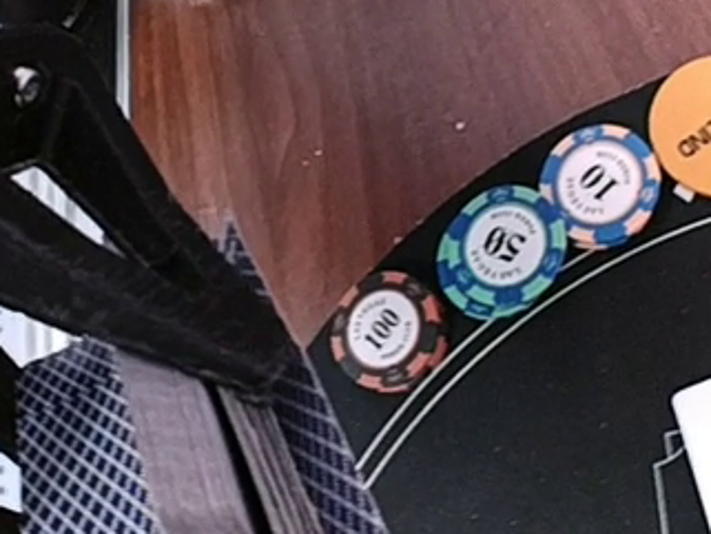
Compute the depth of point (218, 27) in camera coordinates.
about 354 millimeters
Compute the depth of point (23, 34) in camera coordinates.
about 117 millimeters
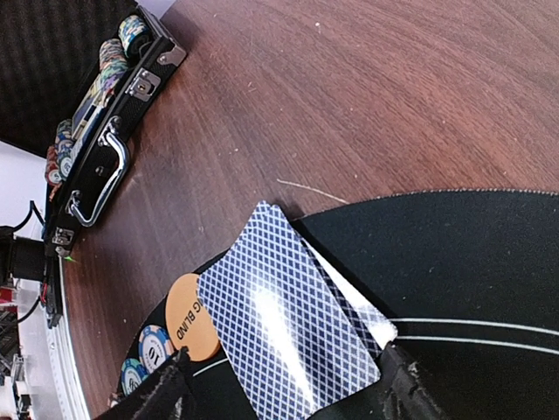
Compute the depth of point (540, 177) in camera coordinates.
about 78 millimeters
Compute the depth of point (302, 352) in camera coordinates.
about 108 millimeters
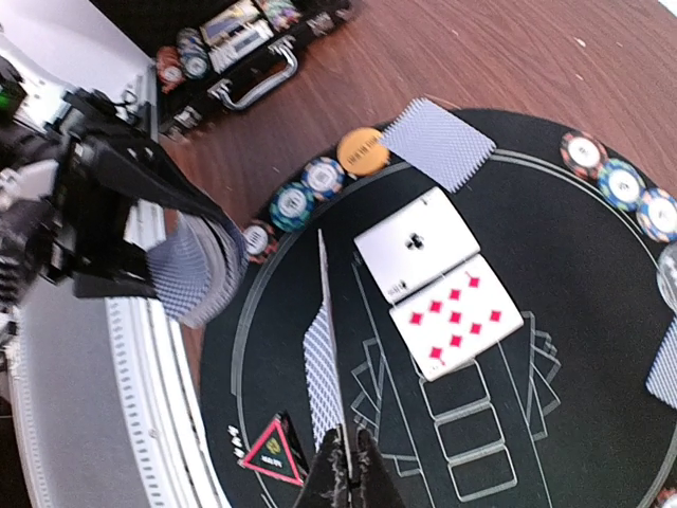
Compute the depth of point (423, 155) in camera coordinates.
about 302 millimeters
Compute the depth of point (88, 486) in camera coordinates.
about 345 millimeters
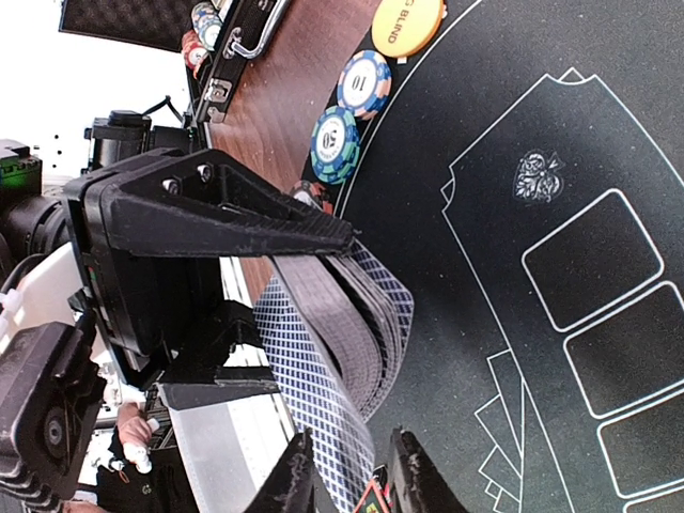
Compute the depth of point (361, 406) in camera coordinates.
about 108 millimeters
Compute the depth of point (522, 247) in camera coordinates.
about 125 millimeters
